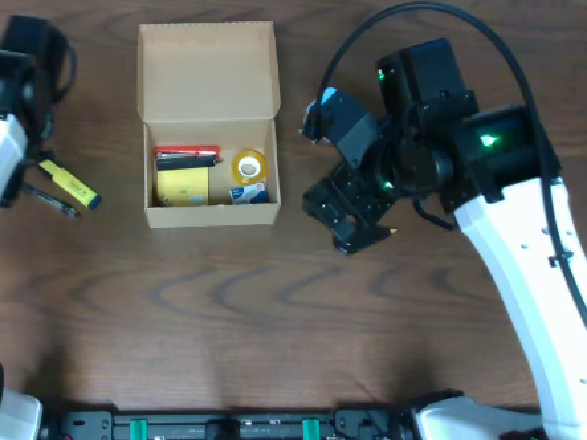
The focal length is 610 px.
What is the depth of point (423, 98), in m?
0.494
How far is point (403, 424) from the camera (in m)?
0.702
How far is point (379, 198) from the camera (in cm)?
60.5
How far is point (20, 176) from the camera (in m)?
0.651
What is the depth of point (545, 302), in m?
0.408
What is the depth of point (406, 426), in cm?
70.0
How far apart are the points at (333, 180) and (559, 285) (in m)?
0.232
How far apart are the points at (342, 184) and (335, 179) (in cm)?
0.9
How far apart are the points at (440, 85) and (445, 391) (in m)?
0.398
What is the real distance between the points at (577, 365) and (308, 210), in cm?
32.6
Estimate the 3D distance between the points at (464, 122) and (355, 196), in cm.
16.8
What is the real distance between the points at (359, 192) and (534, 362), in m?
0.225
